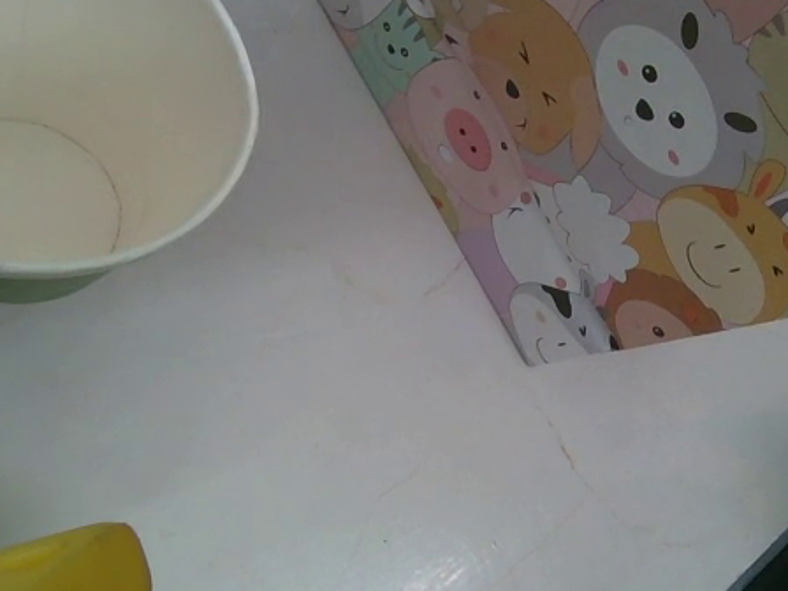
Q1. Which direction, left or right, would a camera pan that heads away from the bag at pixel (690,125)?
A1. Left.

Q2. Would the empty paper cup be in the half of this photo touching the neighbouring image if the neighbour went on the right?
A2. No.

Q3. Suppose the image is cut in two down the middle and only the right piece is saved. Is the empty paper cup in the saved piece?
A3. No.

